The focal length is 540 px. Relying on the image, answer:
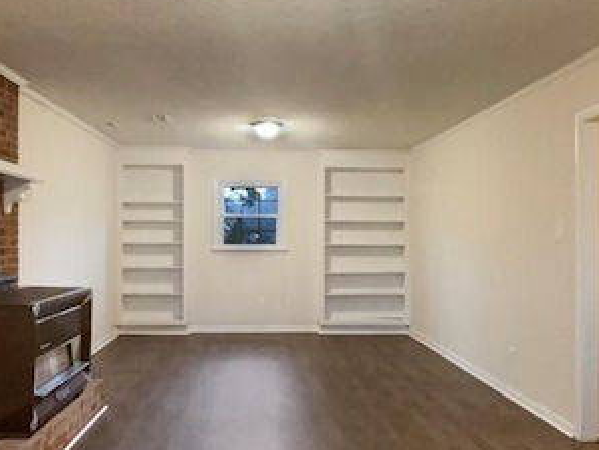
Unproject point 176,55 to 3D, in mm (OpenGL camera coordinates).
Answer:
(-780, 1058, -3386)

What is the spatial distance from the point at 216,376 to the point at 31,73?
2.99 m

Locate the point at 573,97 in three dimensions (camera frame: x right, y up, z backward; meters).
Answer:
(1.78, 0.83, -3.62)

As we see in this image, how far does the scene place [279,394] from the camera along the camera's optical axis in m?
4.48

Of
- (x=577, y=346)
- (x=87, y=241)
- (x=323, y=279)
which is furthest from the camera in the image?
(x=323, y=279)

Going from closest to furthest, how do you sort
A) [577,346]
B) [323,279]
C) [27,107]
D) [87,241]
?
[577,346], [27,107], [87,241], [323,279]

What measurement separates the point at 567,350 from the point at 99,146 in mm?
5206

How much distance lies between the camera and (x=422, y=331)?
6907 millimetres

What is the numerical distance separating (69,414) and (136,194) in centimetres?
421

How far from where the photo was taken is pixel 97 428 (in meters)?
3.56

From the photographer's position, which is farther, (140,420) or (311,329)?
(311,329)

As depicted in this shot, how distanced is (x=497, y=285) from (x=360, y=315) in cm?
289

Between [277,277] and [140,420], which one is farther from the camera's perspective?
[277,277]

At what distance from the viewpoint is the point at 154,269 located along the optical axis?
7181mm

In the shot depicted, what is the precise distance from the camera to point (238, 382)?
4.84 meters

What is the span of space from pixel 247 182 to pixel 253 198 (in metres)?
0.24

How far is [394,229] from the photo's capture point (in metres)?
7.51

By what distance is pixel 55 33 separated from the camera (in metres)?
3.00

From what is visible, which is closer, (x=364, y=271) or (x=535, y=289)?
(x=535, y=289)

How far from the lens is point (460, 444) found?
3411 mm

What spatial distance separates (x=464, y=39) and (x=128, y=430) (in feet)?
10.5

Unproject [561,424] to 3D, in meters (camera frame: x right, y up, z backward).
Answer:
(1.73, -1.33, -3.67)

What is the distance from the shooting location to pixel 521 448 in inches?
132
